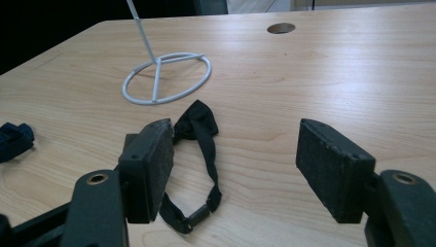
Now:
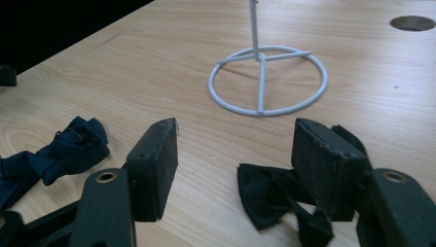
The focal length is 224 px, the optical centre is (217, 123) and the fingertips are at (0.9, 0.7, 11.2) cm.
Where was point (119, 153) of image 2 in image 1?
[42, 145]
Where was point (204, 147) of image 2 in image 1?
[110, 131]
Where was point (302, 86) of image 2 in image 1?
[192, 80]
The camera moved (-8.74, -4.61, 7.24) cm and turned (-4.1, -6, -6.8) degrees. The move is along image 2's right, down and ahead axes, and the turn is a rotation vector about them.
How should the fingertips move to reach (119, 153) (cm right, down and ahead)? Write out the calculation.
Same point in image 1: (42, 145)
Lens distortion: small
Corrected for the turn = (42, 145) rotated by (4.1, 6, 6.8) degrees = (77, 110)
Parallax in y = 110 - 153 = -43 px
Pixels from centre = 110 - 123 = -13 px
Depth = (focal length * move down - pixels from centre * move ahead) / parallax = (224 * (-4.61) - (-13) * 7.24) / (-43) = (-1032.64 - (-94.12)) / (-43) = -938.52 / (-43) = 21.8 cm
Right of the camera = (x - centre x) * depth / focal length = (119 - 217) * 21.8 / 224 = -9.5 cm
Down from the camera = (y - centre y) * depth / focal length = (153 - 123) * 21.8 / 224 = 2.9 cm
Offset = (right, down, depth) - fingertips = (-9.5, 2.9, 21.8) - (0.9, 0.7, 11.2) = (-10.4, 2.2, 10.6) cm
If I closed now, would that point be between the fingertips? no
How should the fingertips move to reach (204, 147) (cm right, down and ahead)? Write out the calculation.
Same point in image 1: (110, 131)
Lens distortion: small
Corrected for the turn = (110, 131) rotated by (4.1, 6, 6.8) degrees = (138, 104)
Parallax in x = 138 - 204 = -66 px
Pixels from centre = 138 - 217 = -79 px
Depth = (focal length * move right - pixels from centre * move ahead) / parallax = (224 * (-8.74) - (-79) * 7.24) / (-66) = (-1957.76 - (-571.96)) / (-66) = -1385.8 / (-66) = 21.0 cm
Right of the camera = (x - centre x) * depth / focal length = (204 - 217) * 21.0 / 224 = -1.2 cm
Down from the camera = (y - centre y) * depth / focal length = (147 - 123) * 21.0 / 224 = 2.2 cm
Offset = (right, down, depth) - fingertips = (-1.2, 2.2, 21.0) - (0.9, 0.7, 11.2) = (-2.1, 1.5, 9.8) cm
If I closed now, would that point be between the fingertips? no
